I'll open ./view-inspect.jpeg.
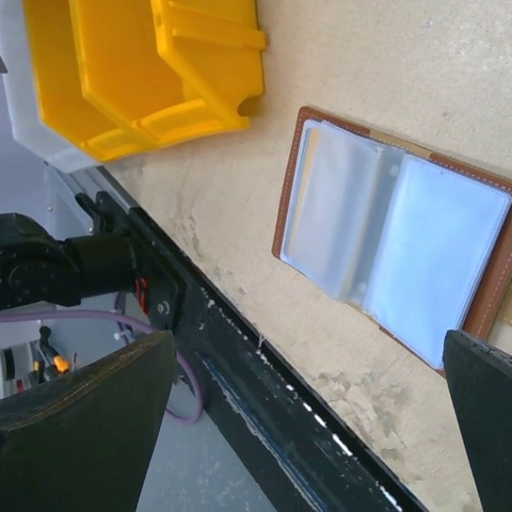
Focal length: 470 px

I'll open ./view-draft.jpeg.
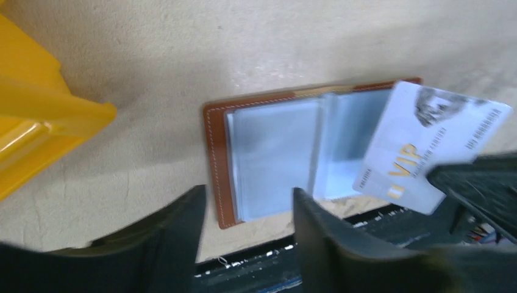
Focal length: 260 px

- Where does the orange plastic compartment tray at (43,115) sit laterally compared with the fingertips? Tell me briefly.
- Close to 59 millimetres left.
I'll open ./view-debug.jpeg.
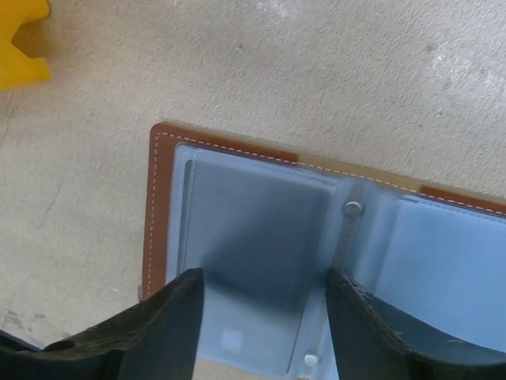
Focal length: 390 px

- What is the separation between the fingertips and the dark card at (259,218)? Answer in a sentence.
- The fingertips are 25 millimetres from the dark card at (259,218).
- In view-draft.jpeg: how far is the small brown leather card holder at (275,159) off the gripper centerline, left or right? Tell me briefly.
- Best guess: 16 millimetres right.
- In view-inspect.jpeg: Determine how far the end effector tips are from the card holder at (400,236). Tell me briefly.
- 113 millimetres in a straight line.
